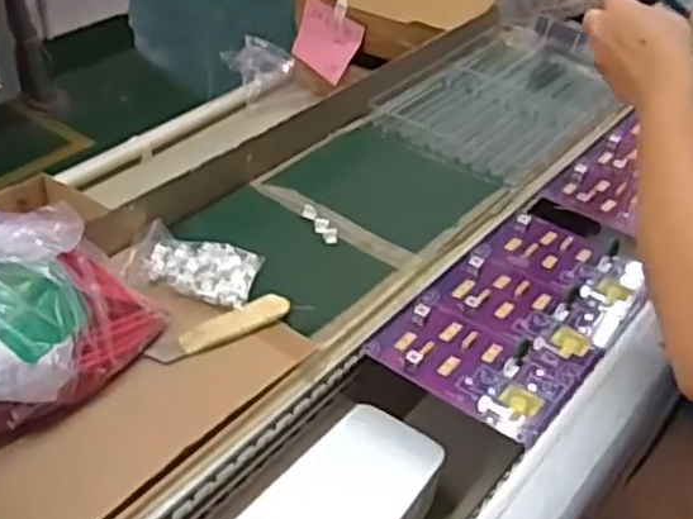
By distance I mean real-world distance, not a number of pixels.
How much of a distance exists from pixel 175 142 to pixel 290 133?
0.967ft

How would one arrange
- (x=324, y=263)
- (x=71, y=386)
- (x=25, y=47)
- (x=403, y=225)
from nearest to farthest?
(x=71, y=386) → (x=324, y=263) → (x=403, y=225) → (x=25, y=47)

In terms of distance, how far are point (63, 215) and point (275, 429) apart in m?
0.199

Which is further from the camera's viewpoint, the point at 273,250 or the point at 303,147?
the point at 303,147

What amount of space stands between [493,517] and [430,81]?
1.914 ft

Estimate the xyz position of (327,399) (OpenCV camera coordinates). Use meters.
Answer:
(-0.014, 0.106, 0.615)

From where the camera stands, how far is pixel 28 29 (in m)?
2.386

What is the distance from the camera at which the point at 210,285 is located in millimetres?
630

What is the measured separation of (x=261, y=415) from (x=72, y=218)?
7.01 inches

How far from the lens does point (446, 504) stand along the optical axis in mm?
641

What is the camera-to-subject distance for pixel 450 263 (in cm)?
71.2

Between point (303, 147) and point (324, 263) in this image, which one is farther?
point (303, 147)

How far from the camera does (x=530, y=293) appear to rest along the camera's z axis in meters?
0.698

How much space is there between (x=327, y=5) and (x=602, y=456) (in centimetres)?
73.2

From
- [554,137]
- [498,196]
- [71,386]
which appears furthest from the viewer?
[554,137]

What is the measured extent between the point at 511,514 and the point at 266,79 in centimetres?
79.2

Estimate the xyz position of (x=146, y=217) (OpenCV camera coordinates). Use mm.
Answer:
(-164, -34, 676)

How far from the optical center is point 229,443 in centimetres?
53.5

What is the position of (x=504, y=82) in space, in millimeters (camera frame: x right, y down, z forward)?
(187, -208, 990)

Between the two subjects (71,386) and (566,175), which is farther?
(566,175)

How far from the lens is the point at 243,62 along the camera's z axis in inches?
44.94

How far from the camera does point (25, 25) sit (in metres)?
2.366

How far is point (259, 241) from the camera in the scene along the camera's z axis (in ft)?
2.317
